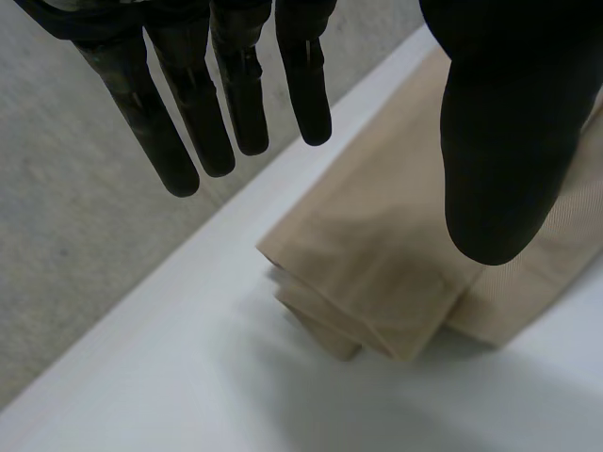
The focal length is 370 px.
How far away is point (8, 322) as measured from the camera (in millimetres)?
457

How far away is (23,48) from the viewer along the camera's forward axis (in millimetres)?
455

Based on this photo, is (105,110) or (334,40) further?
(334,40)

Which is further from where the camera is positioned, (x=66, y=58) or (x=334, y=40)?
(x=334, y=40)

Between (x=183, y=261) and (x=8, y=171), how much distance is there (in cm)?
23.6

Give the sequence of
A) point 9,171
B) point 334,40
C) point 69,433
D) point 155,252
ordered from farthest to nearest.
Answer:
1. point 334,40
2. point 155,252
3. point 9,171
4. point 69,433

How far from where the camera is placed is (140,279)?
1.756ft

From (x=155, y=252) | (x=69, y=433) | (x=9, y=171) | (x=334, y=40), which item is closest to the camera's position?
(x=69, y=433)

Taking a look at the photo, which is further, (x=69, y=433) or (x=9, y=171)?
(x=9, y=171)

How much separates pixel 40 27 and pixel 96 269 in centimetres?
31.8

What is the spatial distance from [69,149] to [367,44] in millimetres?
589

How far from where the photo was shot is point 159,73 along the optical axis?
53.7 cm

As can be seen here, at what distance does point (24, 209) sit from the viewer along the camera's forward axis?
461mm

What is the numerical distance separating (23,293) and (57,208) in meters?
0.114

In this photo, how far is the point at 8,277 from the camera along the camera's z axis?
17.92 inches

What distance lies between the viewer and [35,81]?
0.462 meters

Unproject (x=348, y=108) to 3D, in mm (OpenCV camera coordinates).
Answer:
(79, -209, 639)

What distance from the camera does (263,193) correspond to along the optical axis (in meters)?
0.553

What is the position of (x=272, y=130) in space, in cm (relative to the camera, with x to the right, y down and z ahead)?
(-5.2, -17.3, 64.6)

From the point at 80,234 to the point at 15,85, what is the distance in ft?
0.650

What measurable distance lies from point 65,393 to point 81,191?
0.251 metres

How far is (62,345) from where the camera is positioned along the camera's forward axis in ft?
1.598

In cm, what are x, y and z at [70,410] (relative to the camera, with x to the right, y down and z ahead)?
(-24.0, 18.7, 37.8)
